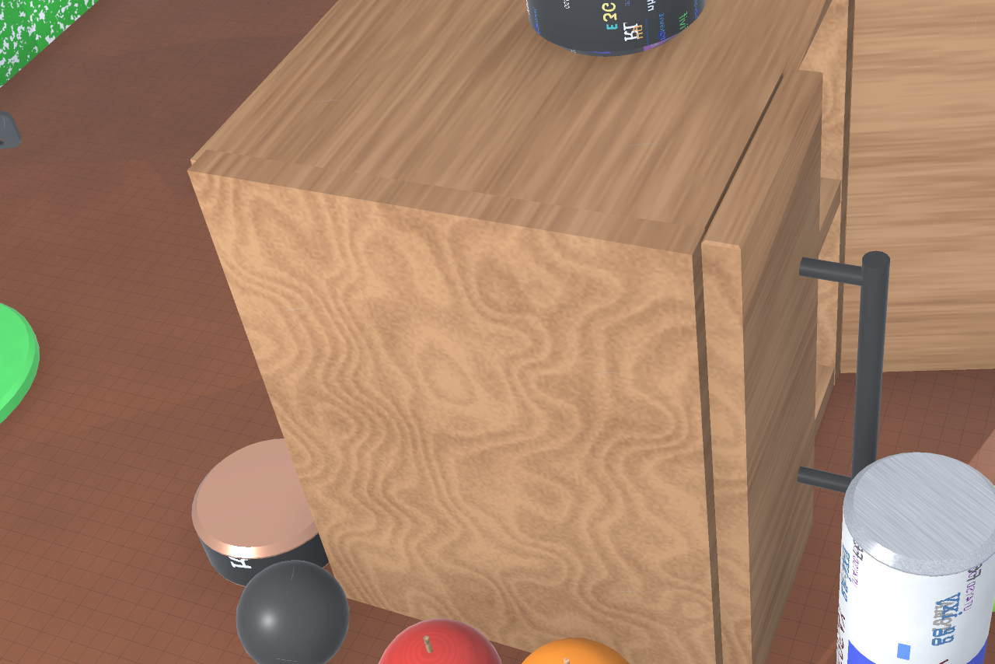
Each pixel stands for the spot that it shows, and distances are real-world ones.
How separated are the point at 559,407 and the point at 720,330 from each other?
8.4 centimetres

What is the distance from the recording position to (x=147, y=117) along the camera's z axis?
1119 millimetres

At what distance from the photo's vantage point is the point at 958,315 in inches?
29.94

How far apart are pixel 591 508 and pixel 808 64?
24.2 centimetres

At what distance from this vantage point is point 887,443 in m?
0.760

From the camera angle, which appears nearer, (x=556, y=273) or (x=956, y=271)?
(x=556, y=273)

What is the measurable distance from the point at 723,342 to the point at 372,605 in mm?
307

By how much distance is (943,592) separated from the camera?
1.842ft

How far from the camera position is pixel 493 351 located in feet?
1.784

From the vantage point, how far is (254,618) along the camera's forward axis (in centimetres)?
67.2

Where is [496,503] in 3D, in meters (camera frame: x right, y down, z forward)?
(-0.001, 0.077, 0.615)

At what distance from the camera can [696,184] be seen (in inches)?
19.44

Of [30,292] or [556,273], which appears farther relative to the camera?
[30,292]

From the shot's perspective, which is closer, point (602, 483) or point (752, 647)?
point (602, 483)

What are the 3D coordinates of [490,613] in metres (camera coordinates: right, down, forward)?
(-0.004, 0.140, 0.684)

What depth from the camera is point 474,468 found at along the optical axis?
0.604m

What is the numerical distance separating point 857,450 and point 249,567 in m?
0.322

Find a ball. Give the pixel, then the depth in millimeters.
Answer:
(292, 614), 668 millimeters
